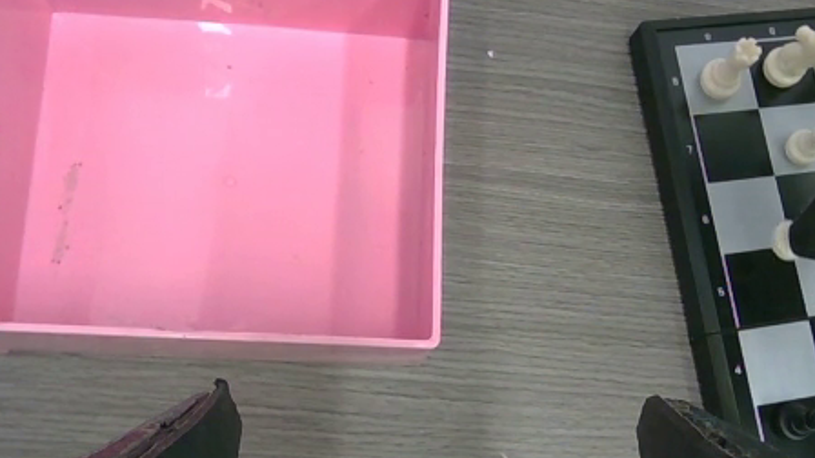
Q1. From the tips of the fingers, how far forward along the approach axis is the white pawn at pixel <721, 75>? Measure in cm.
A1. Roughly 19.7 centimetres.

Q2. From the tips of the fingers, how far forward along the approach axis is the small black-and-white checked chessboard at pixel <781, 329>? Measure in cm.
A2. Roughly 10.7 centimetres.

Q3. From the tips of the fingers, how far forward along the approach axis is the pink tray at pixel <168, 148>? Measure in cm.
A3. Roughly 16.5 centimetres.

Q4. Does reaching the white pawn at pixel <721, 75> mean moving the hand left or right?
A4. Right.

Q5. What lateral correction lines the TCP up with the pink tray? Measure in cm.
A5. Left 11.5 centimetres.

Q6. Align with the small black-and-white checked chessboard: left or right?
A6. Right.

